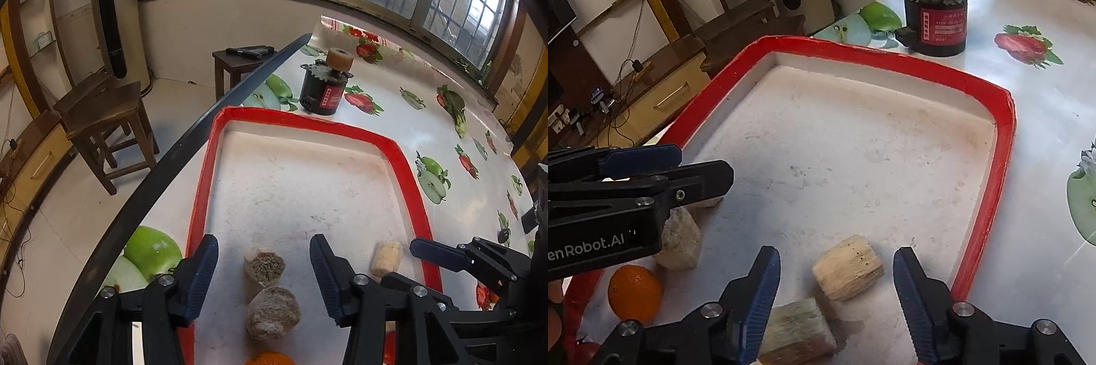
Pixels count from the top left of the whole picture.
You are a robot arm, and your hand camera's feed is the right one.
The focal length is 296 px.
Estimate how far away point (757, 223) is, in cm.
16.5
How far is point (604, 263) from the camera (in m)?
0.07
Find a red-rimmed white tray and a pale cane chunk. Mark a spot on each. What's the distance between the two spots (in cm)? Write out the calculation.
Red-rimmed white tray: pixel (1002, 155), depth ≈ 13.8 cm
Pale cane chunk: pixel (847, 273), depth ≈ 12.2 cm
Offset across the image ≈ 9.9 cm
Depth offset = 13.8 - 12.2 = 1.6 cm
Total distance = √(offset across the image² + depth offset²) = √(9.9² + 1.6²) = 10.0 cm
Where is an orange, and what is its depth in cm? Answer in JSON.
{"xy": [634, 292], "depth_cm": 12.5}
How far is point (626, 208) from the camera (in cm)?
7.9
